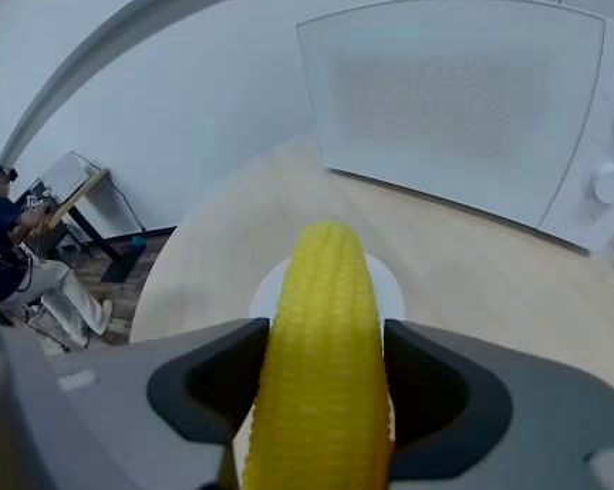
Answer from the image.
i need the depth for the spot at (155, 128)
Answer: 108.4cm
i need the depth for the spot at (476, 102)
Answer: 15.5cm
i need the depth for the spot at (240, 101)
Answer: 96.8cm
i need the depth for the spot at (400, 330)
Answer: 7.3cm
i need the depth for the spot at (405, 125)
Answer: 23.2cm
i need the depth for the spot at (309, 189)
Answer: 38.1cm
